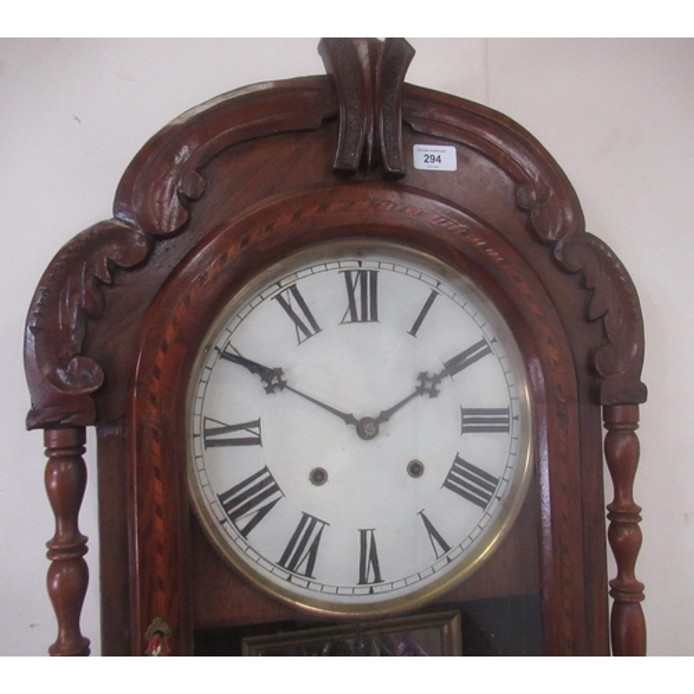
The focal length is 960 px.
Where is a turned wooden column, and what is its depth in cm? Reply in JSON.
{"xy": [623, 528], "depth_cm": 67.9}
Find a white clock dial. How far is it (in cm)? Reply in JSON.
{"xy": [358, 429], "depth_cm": 67.6}
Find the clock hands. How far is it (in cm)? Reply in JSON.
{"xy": [347, 418], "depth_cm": 67.6}
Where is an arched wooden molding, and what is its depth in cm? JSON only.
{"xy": [362, 156], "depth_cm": 67.3}
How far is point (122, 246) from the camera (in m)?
0.641
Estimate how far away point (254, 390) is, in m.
0.665
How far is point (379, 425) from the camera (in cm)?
67.9
